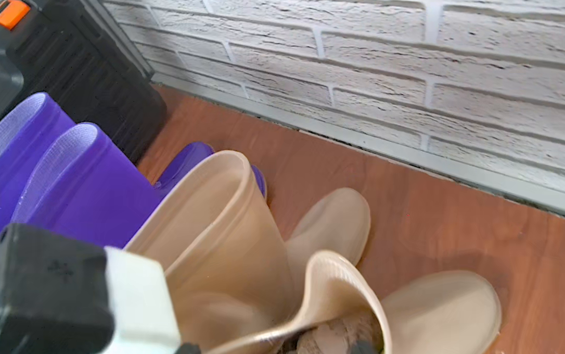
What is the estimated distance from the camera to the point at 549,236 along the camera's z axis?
1.286 feet

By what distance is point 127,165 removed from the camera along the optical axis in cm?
32.2

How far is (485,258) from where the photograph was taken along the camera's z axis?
1.317 ft

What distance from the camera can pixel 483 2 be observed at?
0.27m

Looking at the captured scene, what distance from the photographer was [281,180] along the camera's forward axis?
522mm

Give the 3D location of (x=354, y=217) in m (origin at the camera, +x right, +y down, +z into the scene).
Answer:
(0.086, 0.045, 0.426)

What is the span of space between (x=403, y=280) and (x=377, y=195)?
0.347 feet

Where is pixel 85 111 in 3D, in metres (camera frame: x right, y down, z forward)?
(-0.303, -0.095, 0.529)

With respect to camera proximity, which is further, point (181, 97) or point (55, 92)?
point (181, 97)

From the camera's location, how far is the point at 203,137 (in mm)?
606

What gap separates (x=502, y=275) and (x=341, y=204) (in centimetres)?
18.6

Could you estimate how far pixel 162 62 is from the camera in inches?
27.25

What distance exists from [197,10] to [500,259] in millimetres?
484

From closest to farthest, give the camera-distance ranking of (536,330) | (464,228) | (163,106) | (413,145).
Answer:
(536,330) < (464,228) < (413,145) < (163,106)

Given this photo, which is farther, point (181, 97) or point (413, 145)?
point (181, 97)

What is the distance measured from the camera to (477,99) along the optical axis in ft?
1.17

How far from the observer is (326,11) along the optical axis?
14.33 inches

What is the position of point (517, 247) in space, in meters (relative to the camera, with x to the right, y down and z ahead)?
(0.260, 0.072, 0.397)

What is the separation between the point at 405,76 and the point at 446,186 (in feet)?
0.49

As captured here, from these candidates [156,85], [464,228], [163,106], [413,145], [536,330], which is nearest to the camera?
[536,330]

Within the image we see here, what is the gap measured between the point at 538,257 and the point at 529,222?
0.04m

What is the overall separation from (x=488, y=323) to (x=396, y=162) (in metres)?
0.20

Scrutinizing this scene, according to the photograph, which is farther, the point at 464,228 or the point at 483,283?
the point at 464,228
